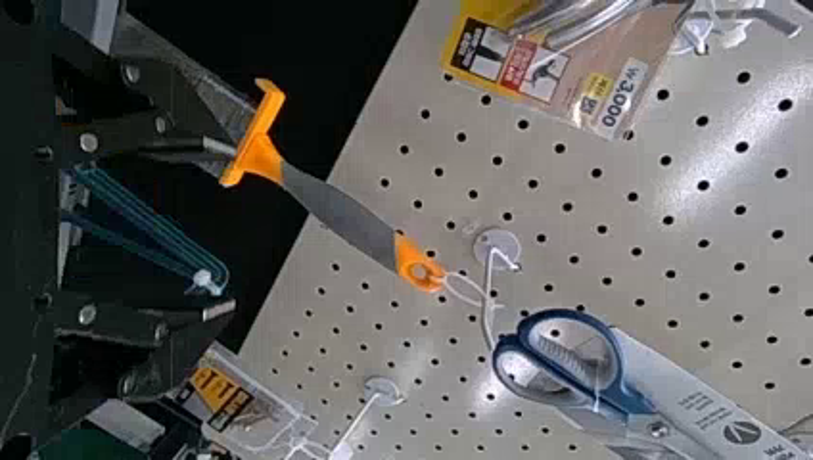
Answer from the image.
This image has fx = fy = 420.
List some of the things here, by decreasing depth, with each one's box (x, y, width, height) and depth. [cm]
- white pegboard hook: [330, 378, 76, 82]; 38.2 cm
- yellow and black package: [176, 368, 77, 65]; 29.5 cm
- blue handled scissors: [493, 309, 163, 115]; 23.2 cm
- yellow and black package: [443, 0, 243, 140]; 18.0 cm

